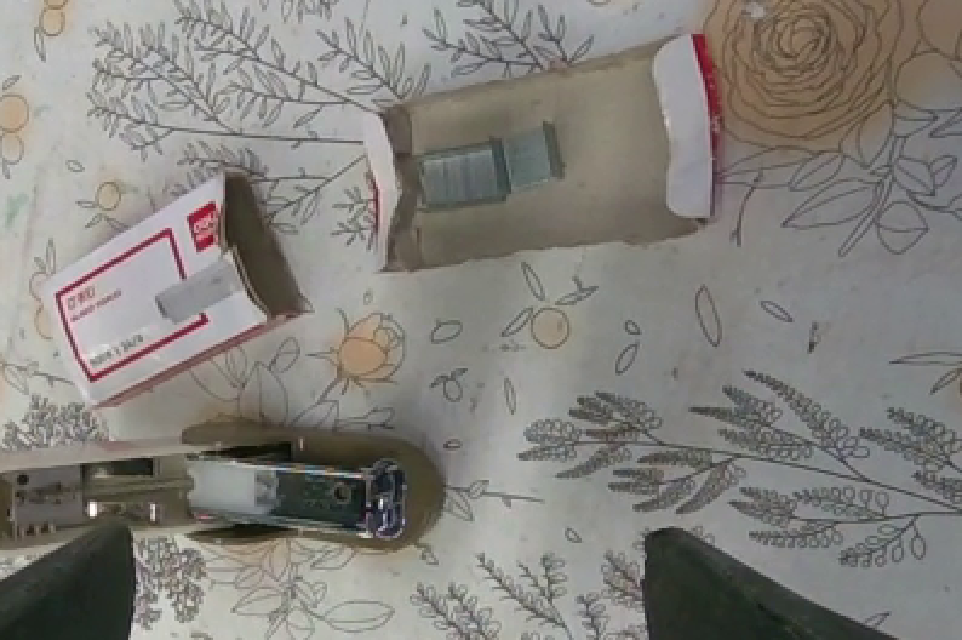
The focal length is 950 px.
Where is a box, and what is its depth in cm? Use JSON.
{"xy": [192, 282], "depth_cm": 23.7}
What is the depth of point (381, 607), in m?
0.25
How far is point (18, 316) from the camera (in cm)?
28.6
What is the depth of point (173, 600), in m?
0.28
